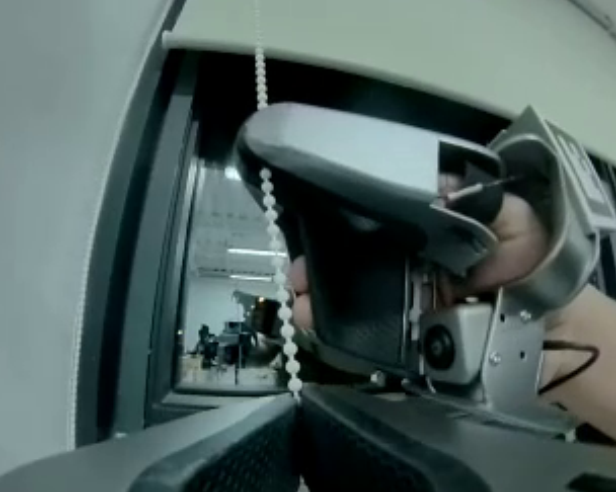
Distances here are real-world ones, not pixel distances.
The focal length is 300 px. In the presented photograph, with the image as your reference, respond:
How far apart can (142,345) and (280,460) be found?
0.261m

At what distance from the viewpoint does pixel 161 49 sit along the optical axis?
350 mm

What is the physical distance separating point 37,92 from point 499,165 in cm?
27.5

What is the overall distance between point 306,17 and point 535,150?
388 millimetres

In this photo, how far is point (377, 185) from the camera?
0.354ft

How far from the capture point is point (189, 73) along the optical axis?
1.253 feet

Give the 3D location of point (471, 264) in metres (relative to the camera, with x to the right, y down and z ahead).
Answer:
(0.073, 0.008, 0.129)

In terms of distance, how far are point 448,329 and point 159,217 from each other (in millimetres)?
315

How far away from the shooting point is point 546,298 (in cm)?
10.6

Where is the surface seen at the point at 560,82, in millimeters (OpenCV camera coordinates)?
(539, -346, 501)

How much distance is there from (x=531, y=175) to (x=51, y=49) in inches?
11.95

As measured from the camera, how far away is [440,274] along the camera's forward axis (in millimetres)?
142

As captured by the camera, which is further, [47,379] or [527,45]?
[527,45]

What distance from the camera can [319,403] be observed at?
93 mm

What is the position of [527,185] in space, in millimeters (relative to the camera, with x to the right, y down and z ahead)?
(101, -28, 123)

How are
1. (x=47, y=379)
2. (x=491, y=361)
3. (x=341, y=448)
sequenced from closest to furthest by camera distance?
(x=341, y=448)
(x=491, y=361)
(x=47, y=379)

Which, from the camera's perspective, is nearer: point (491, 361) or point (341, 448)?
point (341, 448)

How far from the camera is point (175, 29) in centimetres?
31.8

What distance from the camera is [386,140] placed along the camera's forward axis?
0.110m

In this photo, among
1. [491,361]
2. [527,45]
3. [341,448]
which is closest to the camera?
[341,448]

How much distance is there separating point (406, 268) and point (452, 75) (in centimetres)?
40.3

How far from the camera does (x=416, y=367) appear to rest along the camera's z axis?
0.427ft
